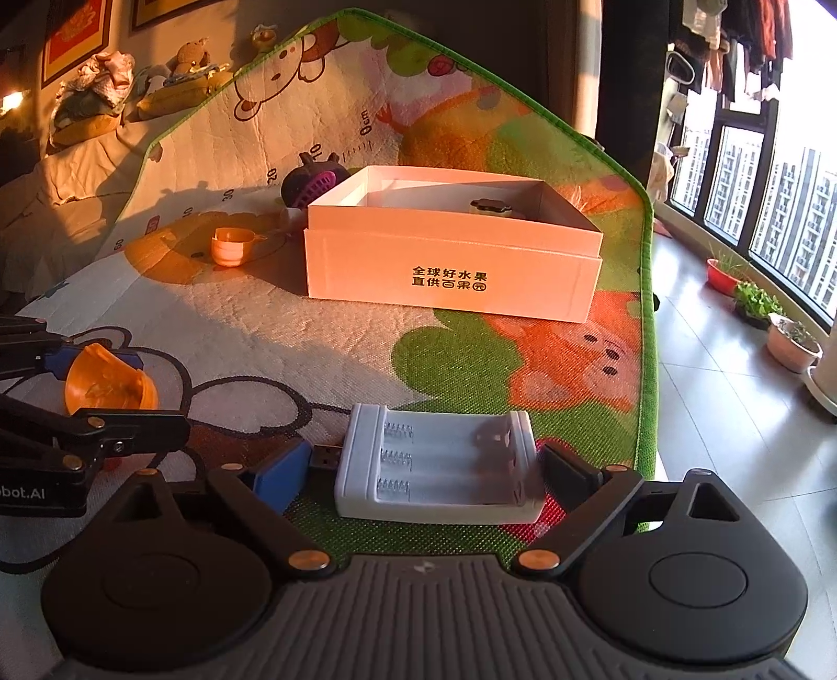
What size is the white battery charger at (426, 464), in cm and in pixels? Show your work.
Physical size ≈ 6.8 cm
Edges: (339, 461), (542, 470)
Size in the image = sqrt((542 - 339)^2 + (470 - 461)^2) = 203 px
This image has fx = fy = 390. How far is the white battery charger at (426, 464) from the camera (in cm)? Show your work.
Depth = focal length * physical size / size in the image = 390 * 6.8 / 203 = 13.1 cm
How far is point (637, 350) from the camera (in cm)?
23.6
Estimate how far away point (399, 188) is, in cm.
39.1
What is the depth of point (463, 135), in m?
0.468
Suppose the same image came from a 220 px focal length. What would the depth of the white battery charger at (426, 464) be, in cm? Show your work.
Depth = focal length * physical size / size in the image = 220 * 6.8 / 203 = 7.4 cm
